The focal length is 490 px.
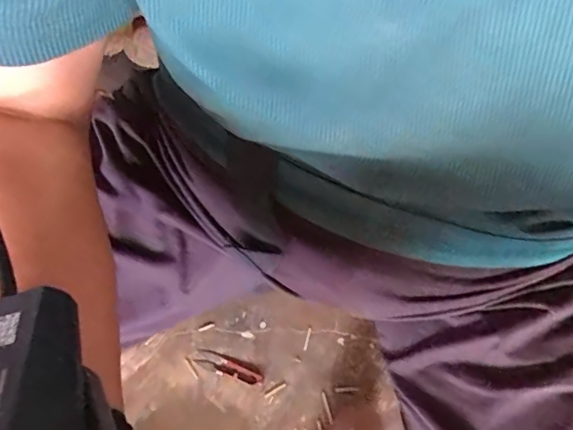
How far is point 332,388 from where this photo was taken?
0.710 metres

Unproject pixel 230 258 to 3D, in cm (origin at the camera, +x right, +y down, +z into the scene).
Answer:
(-4.3, 3.2, 36.8)

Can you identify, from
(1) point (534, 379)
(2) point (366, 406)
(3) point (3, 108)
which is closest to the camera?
(3) point (3, 108)

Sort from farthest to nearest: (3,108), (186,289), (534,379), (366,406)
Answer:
(366,406) > (186,289) > (534,379) > (3,108)

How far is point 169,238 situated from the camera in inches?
13.04

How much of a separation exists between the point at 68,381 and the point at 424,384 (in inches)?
10.75

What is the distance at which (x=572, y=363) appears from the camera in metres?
0.298

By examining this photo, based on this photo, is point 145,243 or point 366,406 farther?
point 366,406

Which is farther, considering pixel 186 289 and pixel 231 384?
pixel 231 384

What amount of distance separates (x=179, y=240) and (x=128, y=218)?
3.9 centimetres

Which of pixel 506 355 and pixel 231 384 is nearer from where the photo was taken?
pixel 506 355

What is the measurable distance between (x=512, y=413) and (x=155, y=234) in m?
0.248

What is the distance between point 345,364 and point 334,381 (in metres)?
0.028

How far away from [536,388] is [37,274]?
28.1 centimetres

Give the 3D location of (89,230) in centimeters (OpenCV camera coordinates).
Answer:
(-8.8, 0.7, 21.6)

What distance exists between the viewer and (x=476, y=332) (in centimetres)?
32.6

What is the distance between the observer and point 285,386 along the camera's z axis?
2.343 feet

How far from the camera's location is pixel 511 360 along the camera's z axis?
0.315 metres

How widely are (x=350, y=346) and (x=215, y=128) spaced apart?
509 mm

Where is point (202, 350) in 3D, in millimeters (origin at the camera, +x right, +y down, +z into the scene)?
(-125, 196, 722)

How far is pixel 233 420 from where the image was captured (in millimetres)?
705

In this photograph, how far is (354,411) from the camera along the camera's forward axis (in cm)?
69.9

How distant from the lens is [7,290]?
0.147 metres
